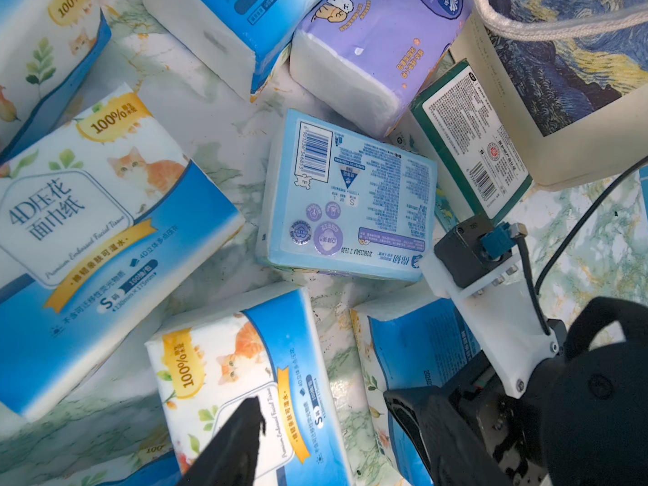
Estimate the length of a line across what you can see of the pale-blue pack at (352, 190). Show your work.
Actual size ~ 10.0 cm
Edge pixels: (340, 272), (361, 134)
Apparent size = sqrt((361 - 340)**2 + (272 - 134)**2) = 140 px
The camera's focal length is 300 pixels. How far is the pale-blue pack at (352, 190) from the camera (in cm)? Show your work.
Distance = focal length * actual size / apparent size = 300 * 10.0 / 140 = 21.4 cm
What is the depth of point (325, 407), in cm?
19.7
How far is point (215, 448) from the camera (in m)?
0.073
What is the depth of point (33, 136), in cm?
17.7
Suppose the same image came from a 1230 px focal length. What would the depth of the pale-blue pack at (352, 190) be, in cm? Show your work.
Distance = focal length * actual size / apparent size = 1230 * 10.0 / 140 = 87.9 cm
